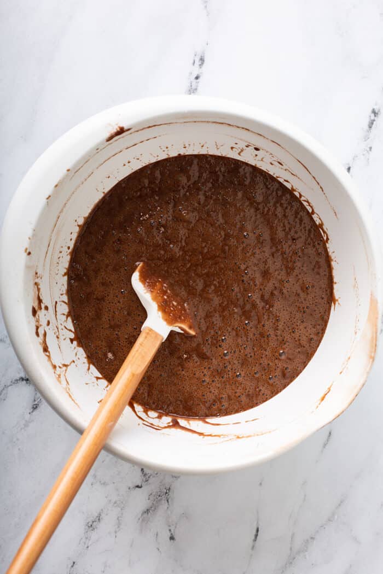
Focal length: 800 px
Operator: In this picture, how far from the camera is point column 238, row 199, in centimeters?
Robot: 58.1 cm
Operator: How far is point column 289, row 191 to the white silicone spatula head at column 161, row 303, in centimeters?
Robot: 12.5 cm
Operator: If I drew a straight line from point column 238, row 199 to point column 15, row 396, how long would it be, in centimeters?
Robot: 22.1 cm
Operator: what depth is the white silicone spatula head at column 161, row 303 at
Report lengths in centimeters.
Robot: 56.3 cm
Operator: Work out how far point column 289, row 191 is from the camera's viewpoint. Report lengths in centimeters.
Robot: 58.0 cm
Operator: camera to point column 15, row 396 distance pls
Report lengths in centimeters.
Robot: 59.6 cm
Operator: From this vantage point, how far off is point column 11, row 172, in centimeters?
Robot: 58.9 cm
